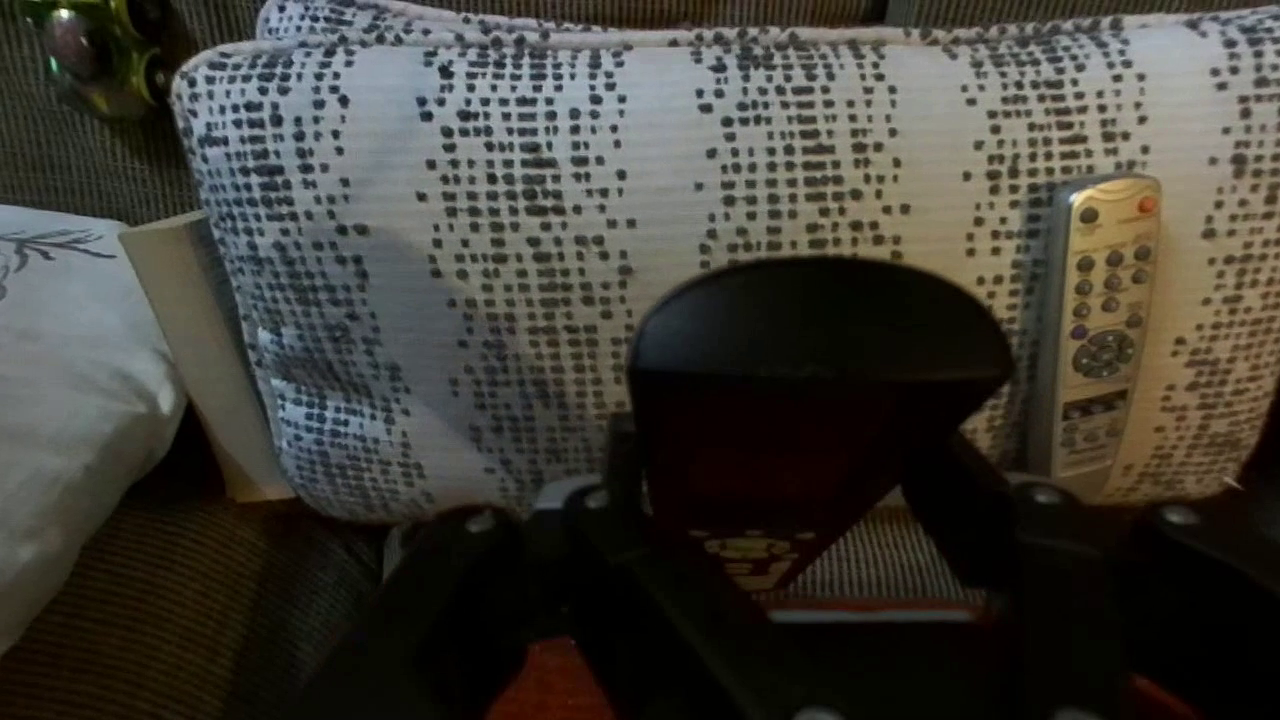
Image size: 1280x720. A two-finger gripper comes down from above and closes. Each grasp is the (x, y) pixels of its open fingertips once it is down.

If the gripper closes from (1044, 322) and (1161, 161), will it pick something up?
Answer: No

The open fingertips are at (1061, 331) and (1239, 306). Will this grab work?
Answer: No

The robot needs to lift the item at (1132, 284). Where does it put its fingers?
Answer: [[1010, 261], [1193, 226]]

